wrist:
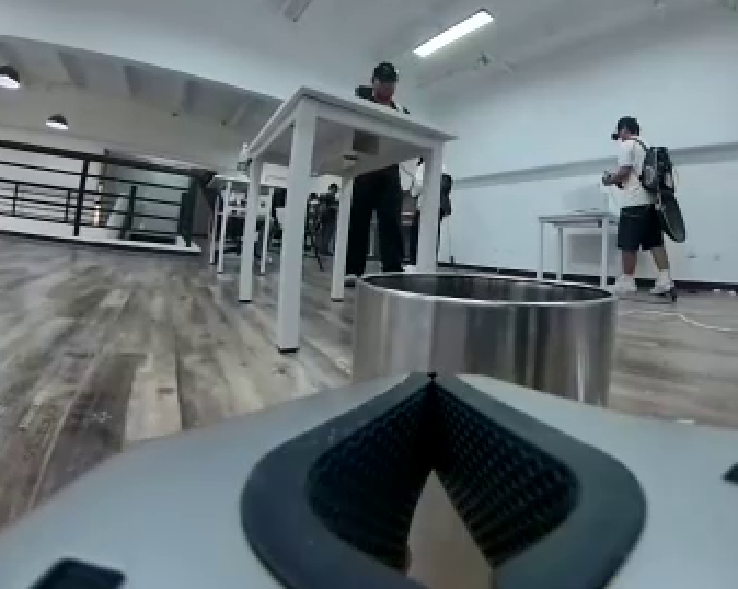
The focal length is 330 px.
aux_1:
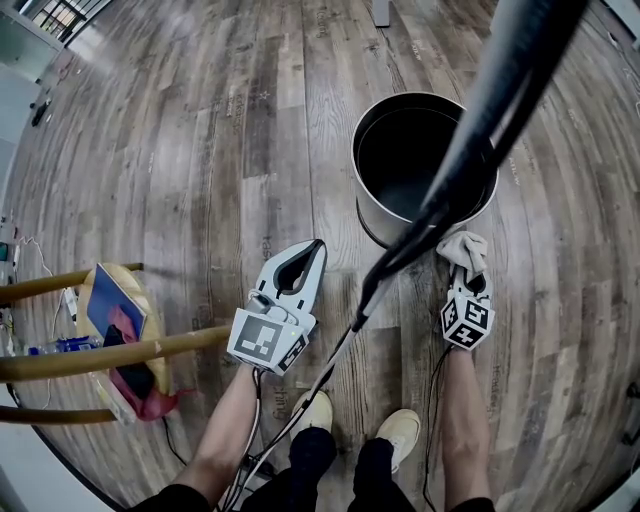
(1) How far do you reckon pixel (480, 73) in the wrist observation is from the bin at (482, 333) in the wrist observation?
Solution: approximately 17.9 feet
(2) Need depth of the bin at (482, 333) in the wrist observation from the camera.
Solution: approximately 0.7 feet
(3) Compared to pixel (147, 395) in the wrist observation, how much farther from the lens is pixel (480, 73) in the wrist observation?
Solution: approximately 11.6 feet
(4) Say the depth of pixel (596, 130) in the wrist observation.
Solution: approximately 9.8 feet
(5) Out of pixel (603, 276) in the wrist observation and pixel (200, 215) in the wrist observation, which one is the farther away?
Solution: pixel (200, 215) in the wrist observation
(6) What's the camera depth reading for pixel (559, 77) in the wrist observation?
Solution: approximately 10.5 feet
